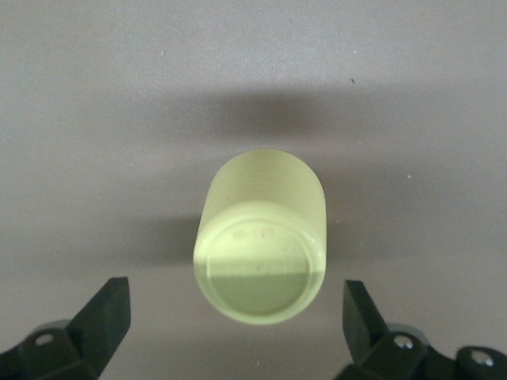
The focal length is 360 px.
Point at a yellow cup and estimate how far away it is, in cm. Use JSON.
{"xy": [260, 244], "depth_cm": 14.5}
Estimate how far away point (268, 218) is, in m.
0.144
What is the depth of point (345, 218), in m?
0.229
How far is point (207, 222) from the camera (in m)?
0.151
